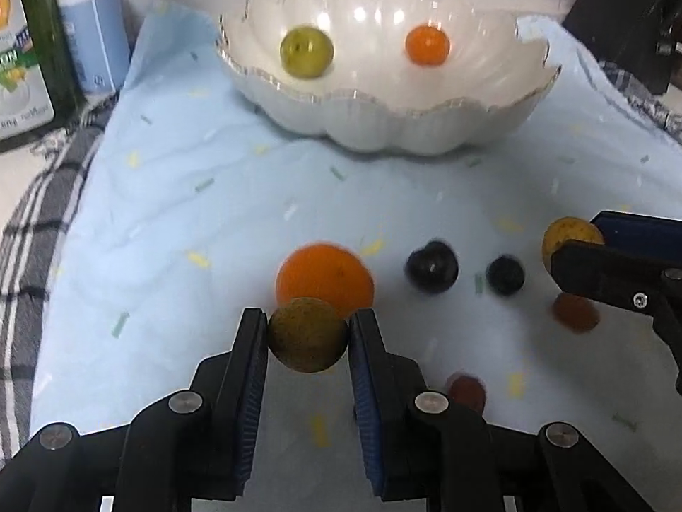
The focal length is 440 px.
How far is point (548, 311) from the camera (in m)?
0.207
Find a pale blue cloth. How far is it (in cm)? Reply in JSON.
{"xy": [184, 225], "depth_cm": 25.4}
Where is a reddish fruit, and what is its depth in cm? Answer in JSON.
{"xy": [575, 316], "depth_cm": 19.5}
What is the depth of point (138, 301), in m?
0.214
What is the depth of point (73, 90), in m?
0.358
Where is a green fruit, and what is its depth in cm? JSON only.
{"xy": [304, 51], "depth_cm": 36.1}
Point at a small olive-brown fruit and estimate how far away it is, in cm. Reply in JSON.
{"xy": [304, 344], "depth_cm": 11.0}
